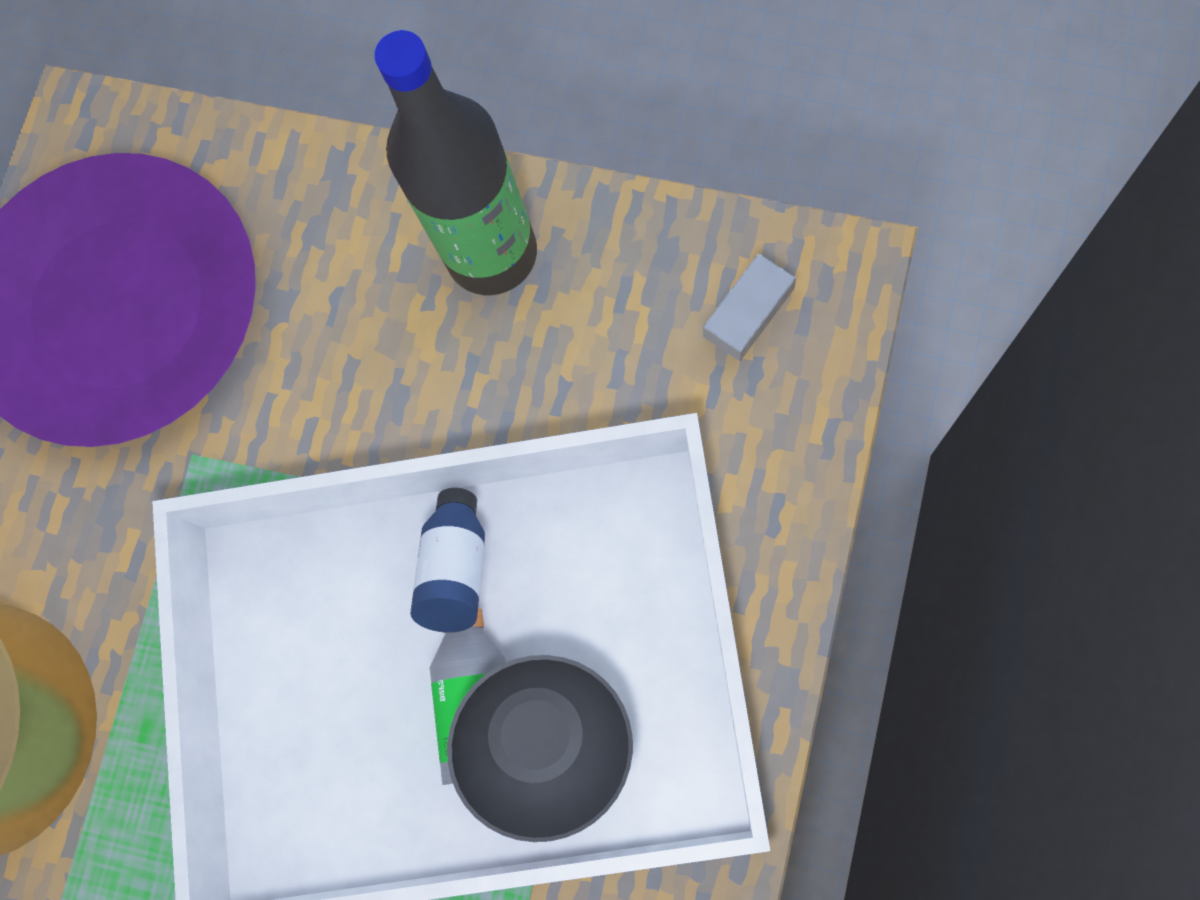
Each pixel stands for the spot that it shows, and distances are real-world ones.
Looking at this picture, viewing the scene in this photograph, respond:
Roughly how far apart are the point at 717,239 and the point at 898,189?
0.858 metres

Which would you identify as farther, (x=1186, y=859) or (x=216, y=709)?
(x=216, y=709)

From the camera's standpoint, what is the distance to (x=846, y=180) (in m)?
1.789

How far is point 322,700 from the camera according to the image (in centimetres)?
94.9

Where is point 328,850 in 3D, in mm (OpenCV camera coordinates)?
(-198, 292, 923)

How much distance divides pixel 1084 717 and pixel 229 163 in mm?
789

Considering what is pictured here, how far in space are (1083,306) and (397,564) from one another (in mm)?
545

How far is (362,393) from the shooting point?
100.8 centimetres

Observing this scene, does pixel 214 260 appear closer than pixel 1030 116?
Yes

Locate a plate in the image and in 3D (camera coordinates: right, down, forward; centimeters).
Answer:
(118,298), at (-39.6, -12.5, 104.2)

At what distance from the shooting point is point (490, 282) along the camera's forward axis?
99.0 cm

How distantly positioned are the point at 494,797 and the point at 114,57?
1529 millimetres

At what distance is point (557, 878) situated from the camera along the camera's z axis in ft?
2.739

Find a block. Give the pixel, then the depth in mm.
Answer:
[749,307], 968 mm

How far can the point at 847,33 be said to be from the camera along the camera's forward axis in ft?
6.040

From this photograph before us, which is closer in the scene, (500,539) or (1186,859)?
(1186,859)

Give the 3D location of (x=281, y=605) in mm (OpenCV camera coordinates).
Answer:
(-244, 119, 968)

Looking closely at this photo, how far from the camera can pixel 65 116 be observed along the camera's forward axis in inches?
42.95

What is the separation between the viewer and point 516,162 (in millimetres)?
1042
